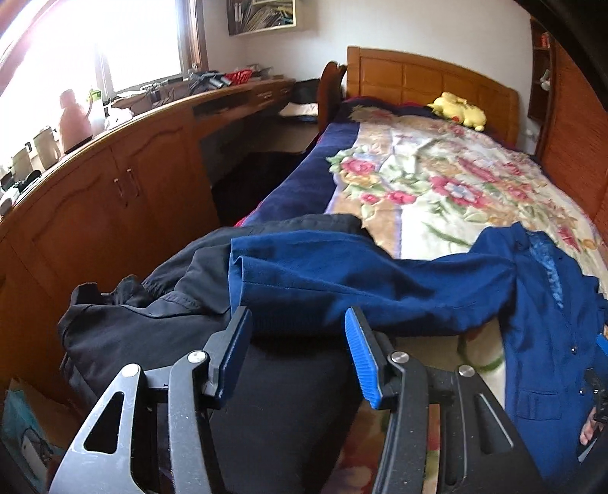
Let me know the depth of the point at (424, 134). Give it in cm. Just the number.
93.2

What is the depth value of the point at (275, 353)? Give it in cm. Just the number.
13.9

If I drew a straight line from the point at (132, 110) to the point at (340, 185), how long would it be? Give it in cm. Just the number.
90.0

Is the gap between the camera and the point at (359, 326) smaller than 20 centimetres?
Yes

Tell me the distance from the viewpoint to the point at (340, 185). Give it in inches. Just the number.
21.1

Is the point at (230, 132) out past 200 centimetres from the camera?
No

